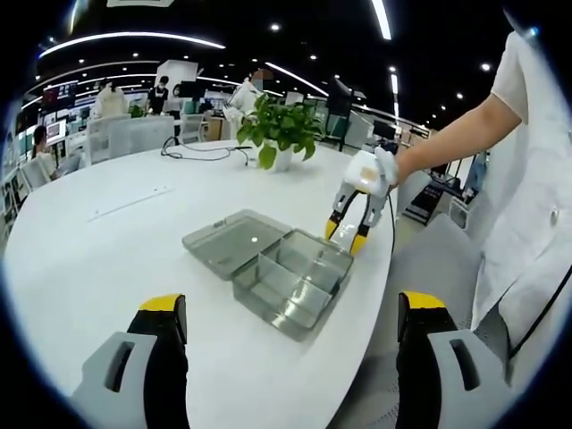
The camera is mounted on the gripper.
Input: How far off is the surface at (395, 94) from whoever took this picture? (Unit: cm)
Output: 374 cm, roughly.
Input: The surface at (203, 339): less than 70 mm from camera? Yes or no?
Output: No
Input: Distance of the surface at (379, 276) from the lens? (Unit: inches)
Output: Estimated at 12 in.
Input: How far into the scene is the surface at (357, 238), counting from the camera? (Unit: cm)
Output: Somewhere near 33 cm.
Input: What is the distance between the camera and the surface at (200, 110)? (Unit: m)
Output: Somewhere near 2.95 m.
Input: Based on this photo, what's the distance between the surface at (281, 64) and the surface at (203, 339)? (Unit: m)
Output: Best guess: 5.54 m.
